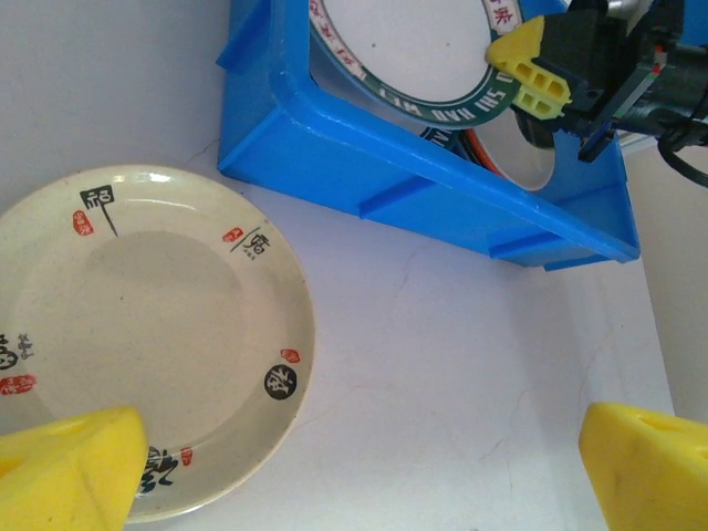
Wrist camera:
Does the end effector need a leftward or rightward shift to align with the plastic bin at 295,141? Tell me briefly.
Left, that's it.
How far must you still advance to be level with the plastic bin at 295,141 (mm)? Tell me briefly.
Approximately 132 mm.
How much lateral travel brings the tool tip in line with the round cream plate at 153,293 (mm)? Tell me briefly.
My estimate is 96 mm left.
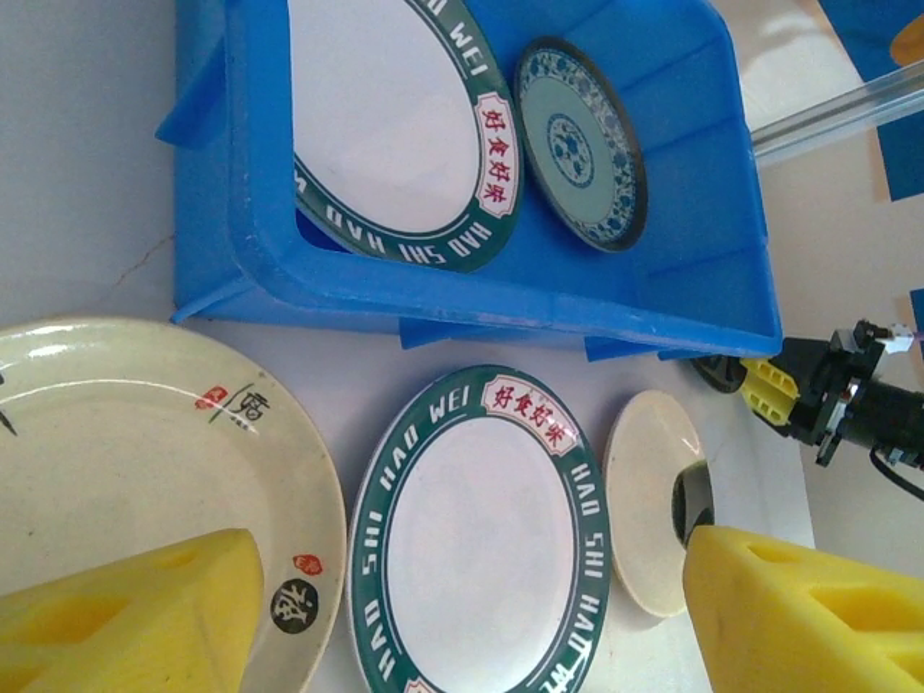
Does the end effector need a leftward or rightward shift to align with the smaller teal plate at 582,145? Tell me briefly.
Right, that's it.
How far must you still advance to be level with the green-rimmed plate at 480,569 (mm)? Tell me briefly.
Approximately 133 mm.
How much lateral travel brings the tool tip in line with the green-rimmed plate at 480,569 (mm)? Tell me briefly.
My estimate is 6 mm right.
